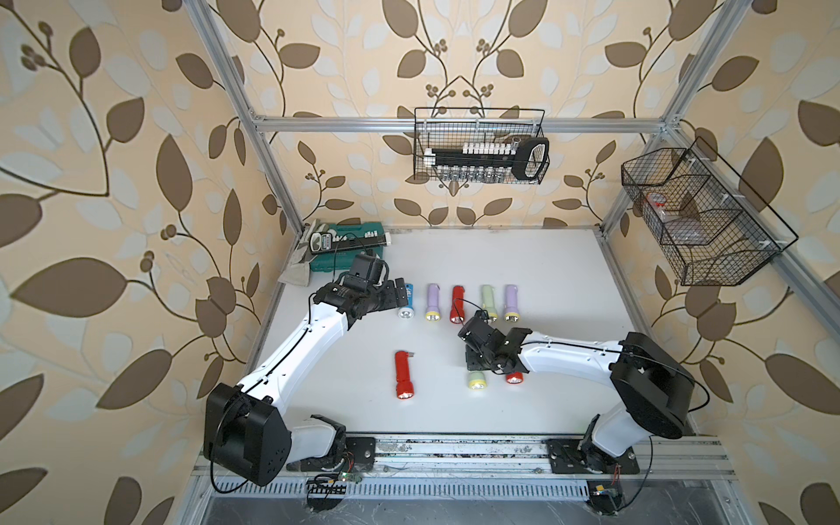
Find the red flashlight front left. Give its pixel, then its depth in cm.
(405, 388), 82.4 cm
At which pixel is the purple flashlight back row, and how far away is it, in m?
(433, 314), 0.968 m
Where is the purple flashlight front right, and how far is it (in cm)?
(511, 314), 96.1 cm
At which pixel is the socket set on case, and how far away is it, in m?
(318, 243), 1.096 m
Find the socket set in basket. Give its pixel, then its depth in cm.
(527, 158), 84.8 cm
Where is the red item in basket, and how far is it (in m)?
(658, 201), 0.816 m
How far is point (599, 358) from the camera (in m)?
0.495
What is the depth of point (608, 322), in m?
0.983
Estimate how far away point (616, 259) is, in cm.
119.1
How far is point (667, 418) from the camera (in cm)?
43.4
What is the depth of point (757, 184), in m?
0.677
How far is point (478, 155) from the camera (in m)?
0.838
